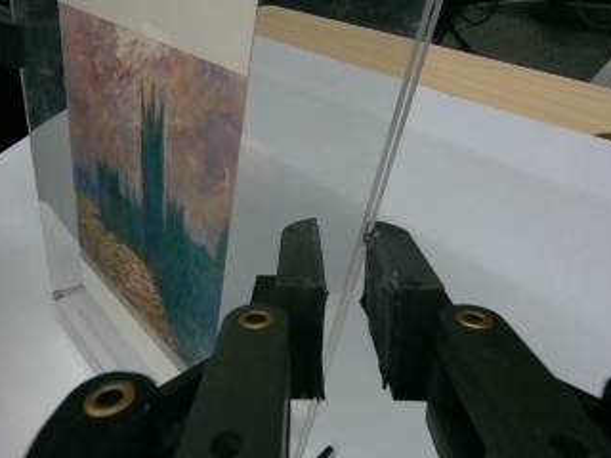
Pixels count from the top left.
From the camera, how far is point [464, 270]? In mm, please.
294 millimetres
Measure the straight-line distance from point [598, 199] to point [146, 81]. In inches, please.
12.5 inches
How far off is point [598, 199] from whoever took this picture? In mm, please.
306 millimetres
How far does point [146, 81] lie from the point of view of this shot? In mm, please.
165 millimetres
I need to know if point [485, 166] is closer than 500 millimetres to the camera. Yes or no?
Yes
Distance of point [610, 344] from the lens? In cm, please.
24.4 centimetres
